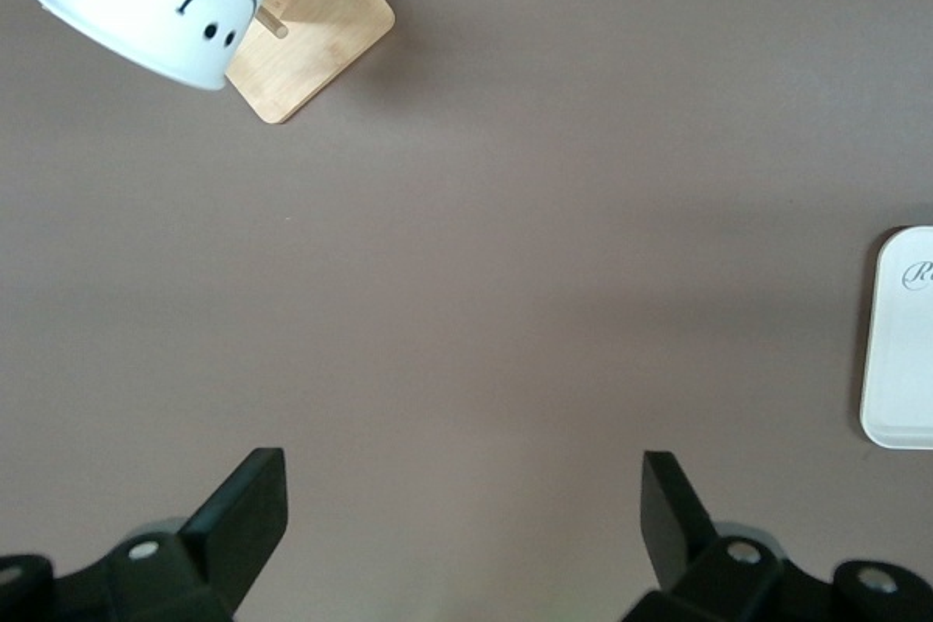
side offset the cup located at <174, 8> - Left 143 mm.
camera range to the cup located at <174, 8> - 280 mm.
